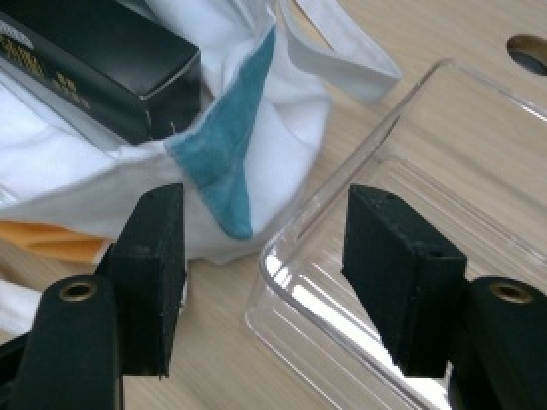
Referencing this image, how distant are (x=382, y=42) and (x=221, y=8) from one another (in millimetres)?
144

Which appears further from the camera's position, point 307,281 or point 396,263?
point 307,281

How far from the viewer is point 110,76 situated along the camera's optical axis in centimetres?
21.2

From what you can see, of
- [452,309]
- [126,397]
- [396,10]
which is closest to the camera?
[452,309]

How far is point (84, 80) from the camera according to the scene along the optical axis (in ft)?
0.746

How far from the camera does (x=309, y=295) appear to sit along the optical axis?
0.232 m

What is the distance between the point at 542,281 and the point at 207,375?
19.4 cm

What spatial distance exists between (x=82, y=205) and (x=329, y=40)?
0.242 meters

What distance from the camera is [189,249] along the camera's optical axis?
0.192 meters

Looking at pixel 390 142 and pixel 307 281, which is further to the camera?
pixel 390 142

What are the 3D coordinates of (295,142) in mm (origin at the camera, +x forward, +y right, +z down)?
(203, 10, -29)

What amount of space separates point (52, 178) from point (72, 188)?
0.224ft

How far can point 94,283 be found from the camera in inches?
2.68

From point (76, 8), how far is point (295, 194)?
164 mm

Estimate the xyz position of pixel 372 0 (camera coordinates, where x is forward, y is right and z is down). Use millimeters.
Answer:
(373, 84, -175)

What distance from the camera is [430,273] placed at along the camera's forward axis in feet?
0.247

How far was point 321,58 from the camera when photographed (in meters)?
0.223

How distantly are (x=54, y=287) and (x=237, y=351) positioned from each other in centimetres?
15.7

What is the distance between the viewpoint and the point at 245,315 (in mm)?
219

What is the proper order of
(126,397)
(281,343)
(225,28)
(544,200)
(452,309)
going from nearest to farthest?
(452,309) → (126,397) → (281,343) → (225,28) → (544,200)

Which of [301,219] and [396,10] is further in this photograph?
[396,10]

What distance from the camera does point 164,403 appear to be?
19.5cm

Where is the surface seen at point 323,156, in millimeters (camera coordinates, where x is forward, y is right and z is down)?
(279, 31, -31)
